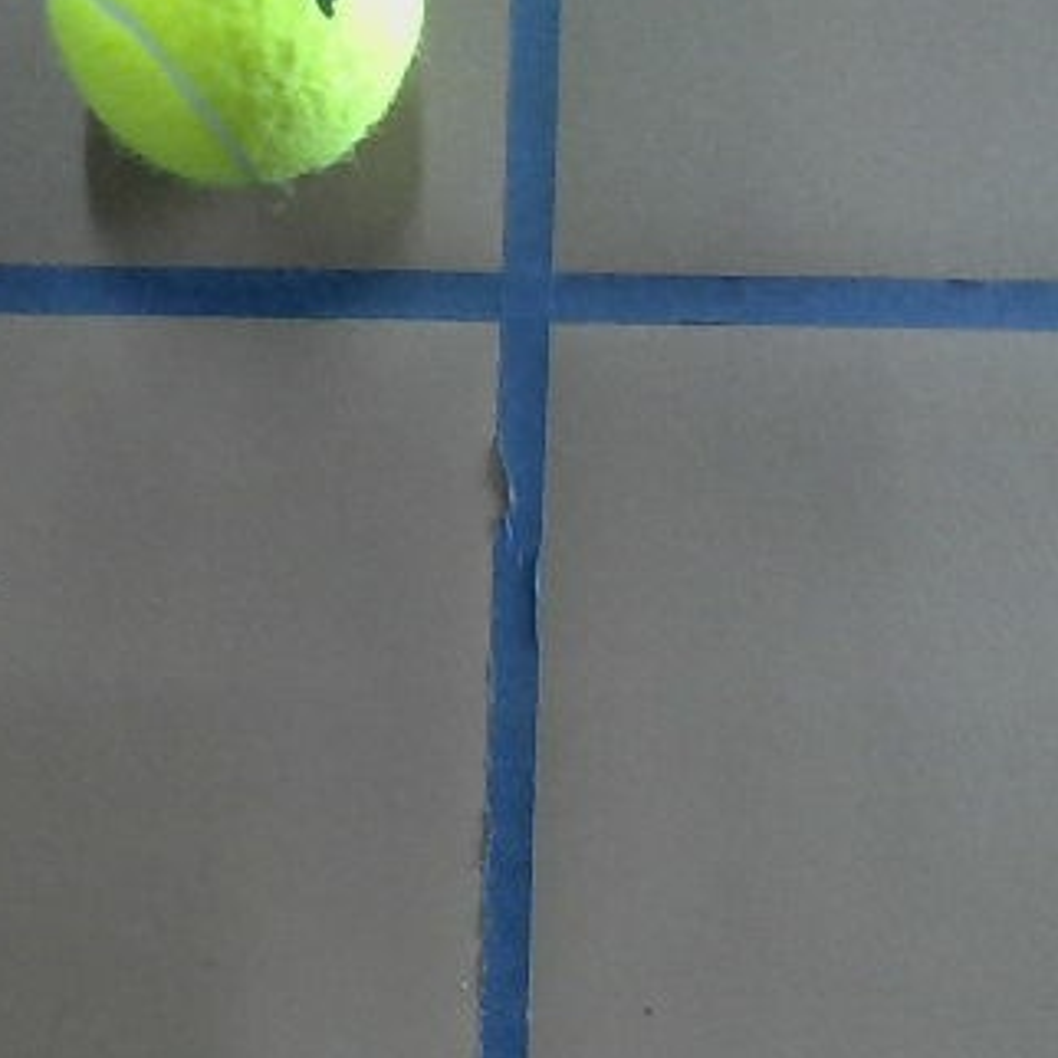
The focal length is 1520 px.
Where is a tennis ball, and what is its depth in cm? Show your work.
Location: (238, 64)
Edge pixels: (70, 77), (405, 77)
Size in pixels = 405 - 70 = 335 px
Actual size ≈ 6.0 cm
Depth = focal length · actual size / size in pixels = 1520 · 6.0 / 335 = 27.2 cm
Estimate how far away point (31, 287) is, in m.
0.31
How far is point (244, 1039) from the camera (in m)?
0.32
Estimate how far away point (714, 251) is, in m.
0.31
